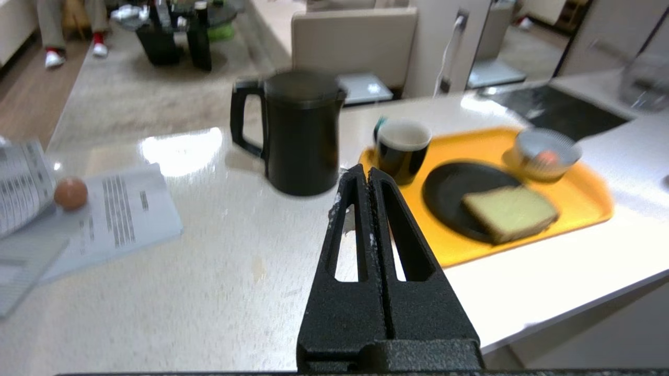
distance from pixel <621, 44> to the kettle at <302, 132> (feet): 5
distance from pixel <146, 61> to pixel <478, 127> (feet): 11
distance from pixel <131, 333> to pixel <44, 59> (feet): 13
distance from pixel <140, 31> to pixel <36, 79> (feet): 3
